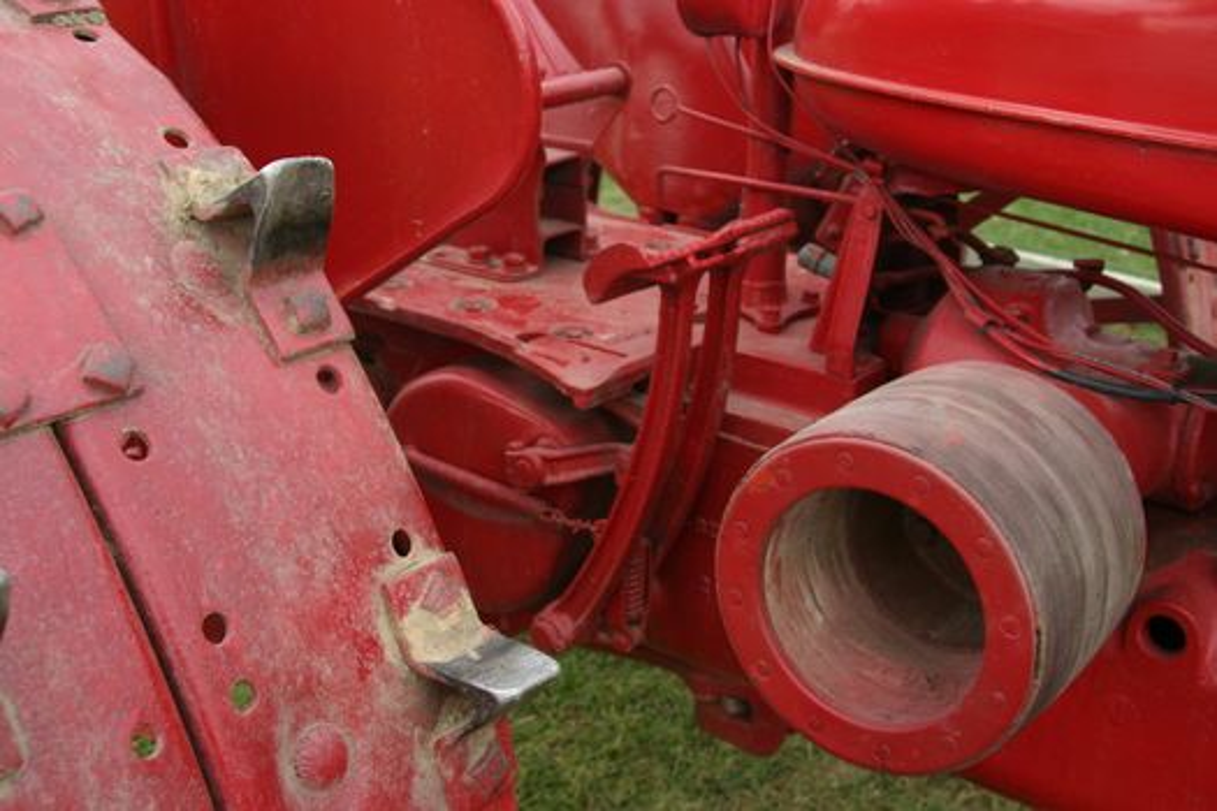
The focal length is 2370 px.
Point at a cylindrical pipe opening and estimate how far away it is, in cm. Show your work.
Position in the image: (875, 608)
Edges: (798, 503), (949, 710)
Size in the image = √((949 - 798)² + (710 - 503)²) = 256 px
Real size ≈ 18.8 cm
Depth = focal length · real size / size in the image = 2370 · 18.8 / 256 = 174.0 cm
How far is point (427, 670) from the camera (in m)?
1.431
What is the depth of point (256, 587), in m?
1.386
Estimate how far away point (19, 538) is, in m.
1.306
